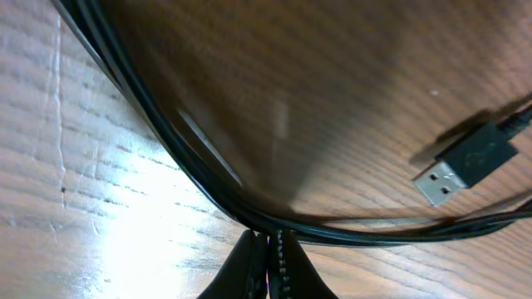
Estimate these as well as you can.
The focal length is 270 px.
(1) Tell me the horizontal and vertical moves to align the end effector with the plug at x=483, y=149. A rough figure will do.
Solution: Roughly 3 in right and 1 in up.
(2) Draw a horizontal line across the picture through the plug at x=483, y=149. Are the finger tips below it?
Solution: Yes.
